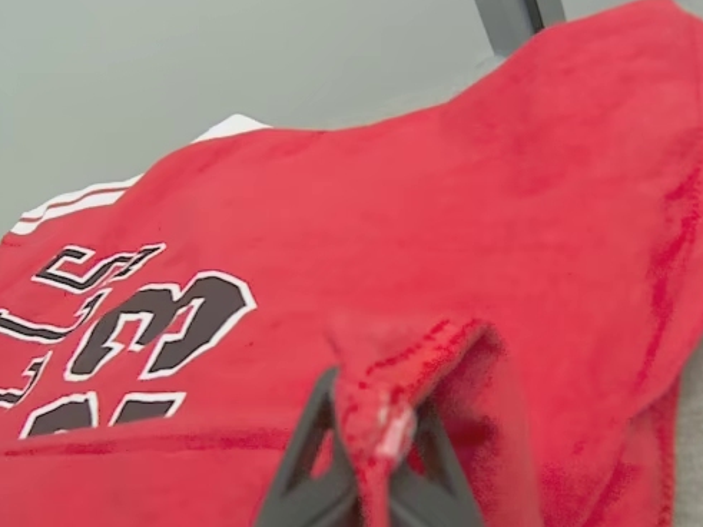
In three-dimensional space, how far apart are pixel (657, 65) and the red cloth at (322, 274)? Approx. 12 cm.
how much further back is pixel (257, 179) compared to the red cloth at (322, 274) Approx. 8 cm.
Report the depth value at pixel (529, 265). Approx. 18 cm.
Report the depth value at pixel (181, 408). Approx. 18 cm.
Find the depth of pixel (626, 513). Approx. 12 cm.
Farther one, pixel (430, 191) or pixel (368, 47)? Pixel (368, 47).
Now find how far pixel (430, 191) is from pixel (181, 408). Approx. 10 cm.
